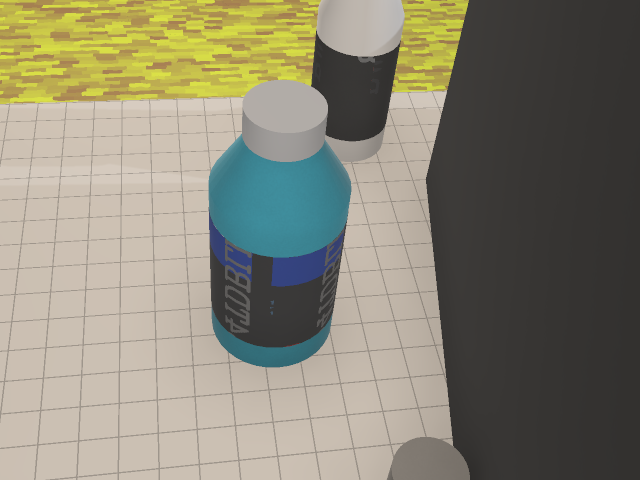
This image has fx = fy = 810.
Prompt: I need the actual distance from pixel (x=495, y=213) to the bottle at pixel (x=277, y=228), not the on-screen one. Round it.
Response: about 8 centimetres

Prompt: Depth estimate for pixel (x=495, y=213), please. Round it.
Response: about 29 centimetres

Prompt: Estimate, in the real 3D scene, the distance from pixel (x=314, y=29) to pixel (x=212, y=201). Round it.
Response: about 148 centimetres

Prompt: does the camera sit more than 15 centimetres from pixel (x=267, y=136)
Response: yep

